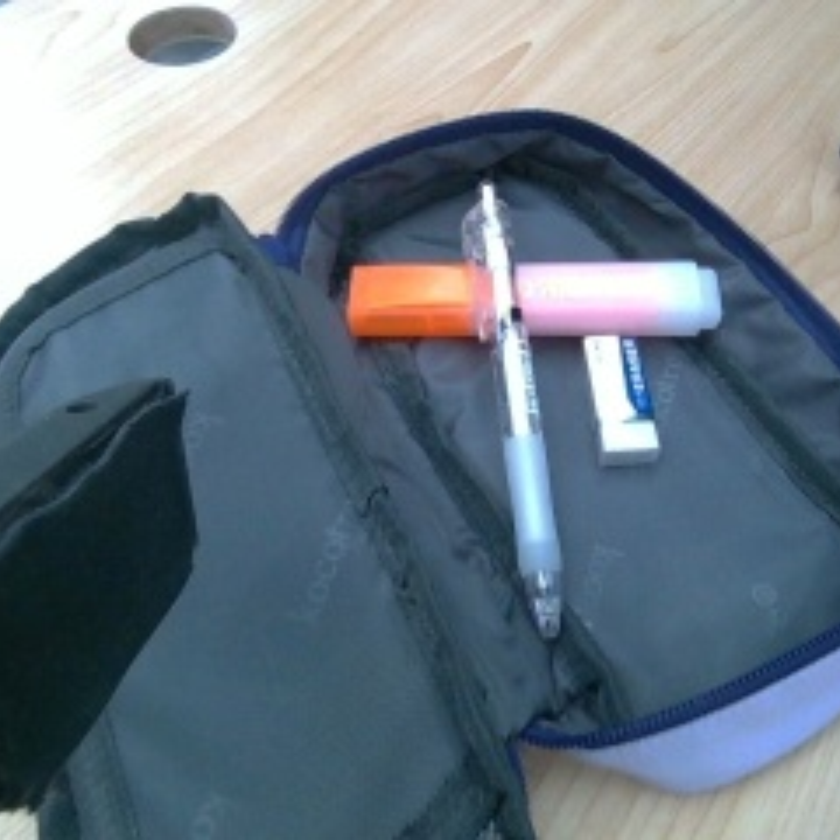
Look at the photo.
Prompt: How wide is the eraser, so I know how far to open the claw (centimetres)? Answer in JSON.
Response: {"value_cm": 1.7}

Prompt: What's the depth of the orange cap in this frame (centimetres)? Answer in JSON.
Response: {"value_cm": 24.3}

Prompt: Please tell me the depth of the eraser as seen from the camera. Use centimetres. Answer in JSON.
Response: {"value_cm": 23.4}

